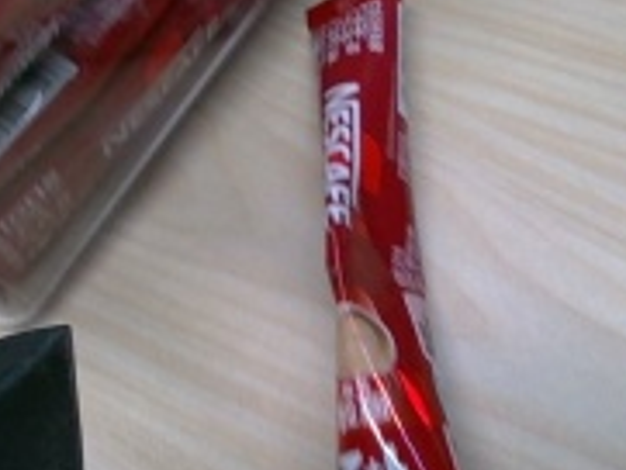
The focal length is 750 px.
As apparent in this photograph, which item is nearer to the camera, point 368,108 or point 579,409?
point 579,409

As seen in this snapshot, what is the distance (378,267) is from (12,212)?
0.225 ft

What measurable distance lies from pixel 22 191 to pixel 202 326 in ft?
0.140

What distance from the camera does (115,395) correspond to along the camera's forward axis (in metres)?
0.149

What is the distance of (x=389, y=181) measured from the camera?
15.8 cm

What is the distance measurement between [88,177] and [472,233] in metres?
0.080

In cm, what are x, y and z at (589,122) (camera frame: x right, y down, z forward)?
(6.5, -2.6, 17.5)

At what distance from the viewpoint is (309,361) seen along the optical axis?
0.489 feet

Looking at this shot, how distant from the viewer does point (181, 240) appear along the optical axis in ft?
0.547

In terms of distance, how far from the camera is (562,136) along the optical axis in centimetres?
17.3

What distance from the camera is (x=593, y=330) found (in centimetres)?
14.7

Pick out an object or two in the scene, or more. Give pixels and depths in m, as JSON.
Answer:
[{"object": "single red Nescafe sachet", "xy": [371, 333], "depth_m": 0.134}]

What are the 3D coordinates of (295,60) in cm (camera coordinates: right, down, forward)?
(-0.4, -4.3, 19.2)

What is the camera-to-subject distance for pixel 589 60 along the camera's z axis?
18.4cm

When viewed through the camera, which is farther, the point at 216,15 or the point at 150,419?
the point at 216,15

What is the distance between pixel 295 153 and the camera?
0.578 ft

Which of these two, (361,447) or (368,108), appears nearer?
(361,447)

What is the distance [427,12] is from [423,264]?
0.075 m
